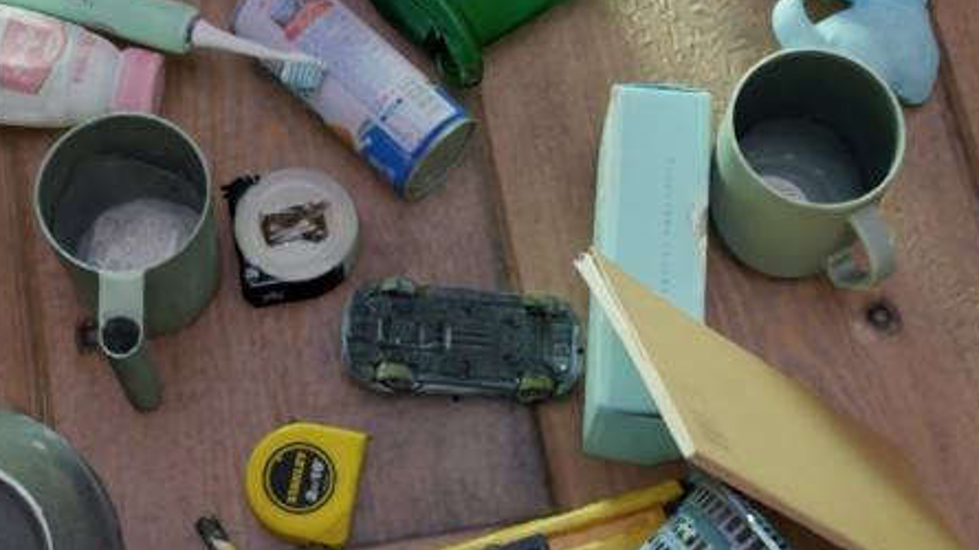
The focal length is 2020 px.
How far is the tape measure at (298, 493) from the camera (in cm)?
98.0
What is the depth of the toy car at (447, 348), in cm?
100.1
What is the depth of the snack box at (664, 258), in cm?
98.8
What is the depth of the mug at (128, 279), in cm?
98.7
